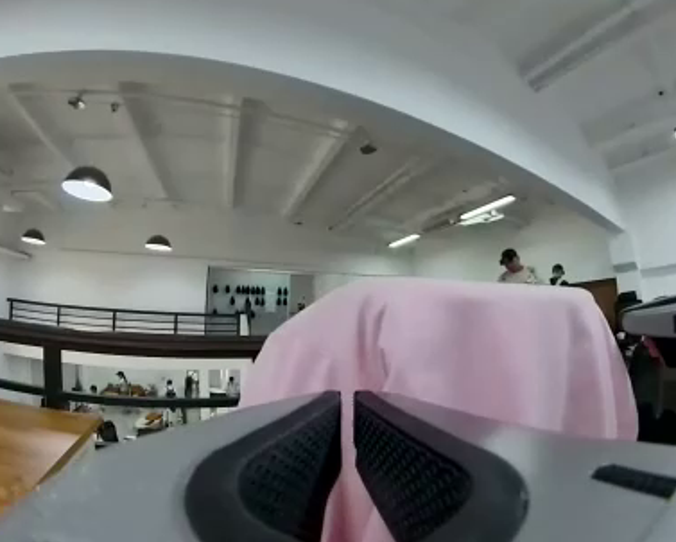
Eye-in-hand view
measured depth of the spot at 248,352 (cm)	95.8
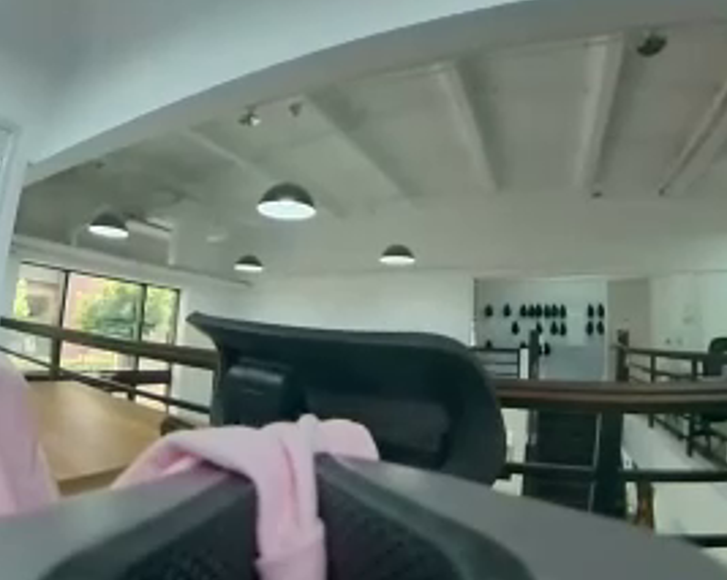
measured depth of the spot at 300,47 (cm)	155.3
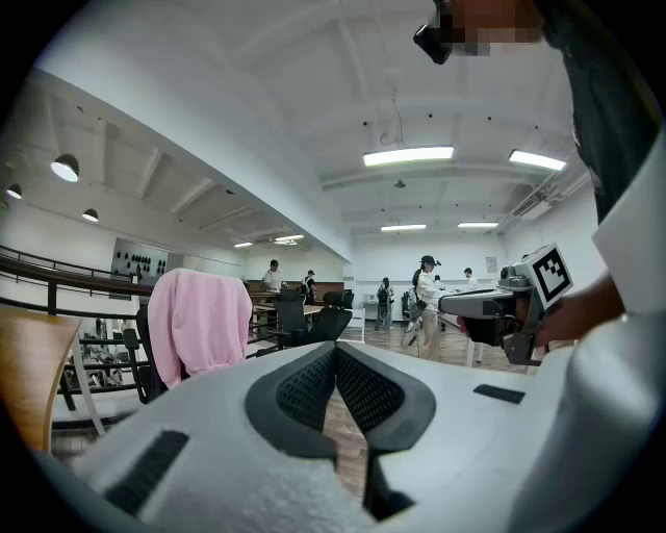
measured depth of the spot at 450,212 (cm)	414.3
